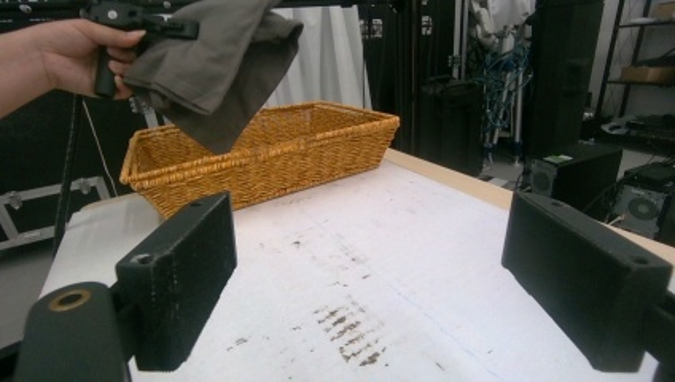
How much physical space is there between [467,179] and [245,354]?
1.481ft

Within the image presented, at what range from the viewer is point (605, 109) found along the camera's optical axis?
8.627ft

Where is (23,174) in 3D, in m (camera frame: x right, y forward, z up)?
(-1.504, 1.645, 0.076)

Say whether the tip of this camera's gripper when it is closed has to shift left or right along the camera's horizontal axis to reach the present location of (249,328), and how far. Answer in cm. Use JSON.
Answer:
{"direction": "left", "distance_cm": 8.2}

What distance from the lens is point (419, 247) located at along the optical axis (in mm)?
373

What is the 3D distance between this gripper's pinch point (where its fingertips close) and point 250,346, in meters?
0.208

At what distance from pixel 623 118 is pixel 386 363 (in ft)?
10.211

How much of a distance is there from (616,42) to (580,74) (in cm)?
79.9

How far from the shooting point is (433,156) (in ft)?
6.651

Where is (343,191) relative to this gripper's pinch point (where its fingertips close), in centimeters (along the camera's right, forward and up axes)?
(0.0, 41.4, 0.4)

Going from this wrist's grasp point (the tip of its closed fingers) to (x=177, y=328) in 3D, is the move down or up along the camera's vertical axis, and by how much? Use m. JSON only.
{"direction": "down", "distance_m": 0.018}

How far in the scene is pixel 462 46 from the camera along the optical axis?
2.375 meters

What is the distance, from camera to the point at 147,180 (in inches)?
16.10

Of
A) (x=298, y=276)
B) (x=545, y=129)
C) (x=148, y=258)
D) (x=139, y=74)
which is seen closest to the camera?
(x=148, y=258)

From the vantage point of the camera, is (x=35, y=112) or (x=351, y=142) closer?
(x=351, y=142)

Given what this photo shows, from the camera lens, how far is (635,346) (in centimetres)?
6.6

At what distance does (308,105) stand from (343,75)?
1229 mm

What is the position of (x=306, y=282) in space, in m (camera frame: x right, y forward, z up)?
(-0.030, 0.334, -0.089)

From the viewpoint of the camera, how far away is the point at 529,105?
7.247ft

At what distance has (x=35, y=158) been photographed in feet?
5.408

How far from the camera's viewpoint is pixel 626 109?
100.19 inches

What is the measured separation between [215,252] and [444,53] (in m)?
2.536

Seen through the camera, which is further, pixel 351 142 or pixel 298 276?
pixel 351 142

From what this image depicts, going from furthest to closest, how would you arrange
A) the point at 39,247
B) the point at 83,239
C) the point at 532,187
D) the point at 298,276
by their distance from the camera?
1. the point at 39,247
2. the point at 532,187
3. the point at 83,239
4. the point at 298,276

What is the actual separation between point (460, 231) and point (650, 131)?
2702mm

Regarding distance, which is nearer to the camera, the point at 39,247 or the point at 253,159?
the point at 253,159

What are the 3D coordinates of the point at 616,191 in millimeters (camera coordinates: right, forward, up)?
(1031, 1265, -6)
